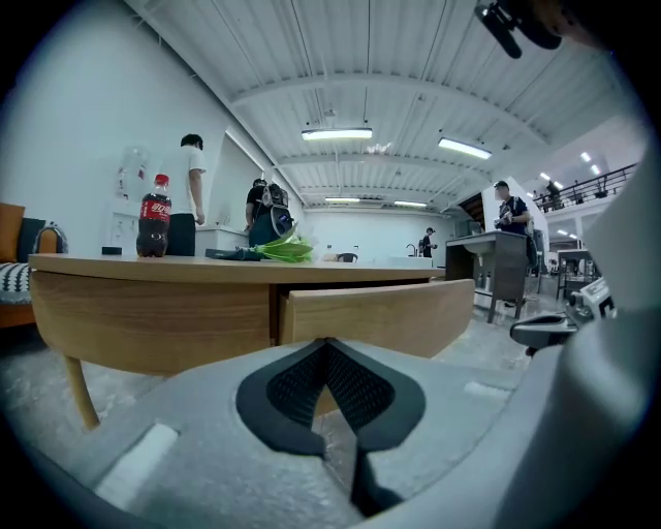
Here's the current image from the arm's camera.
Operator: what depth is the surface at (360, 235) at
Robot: 5.46 metres
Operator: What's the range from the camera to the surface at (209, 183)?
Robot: 1.73 metres
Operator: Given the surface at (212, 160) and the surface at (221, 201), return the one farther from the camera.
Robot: the surface at (221, 201)
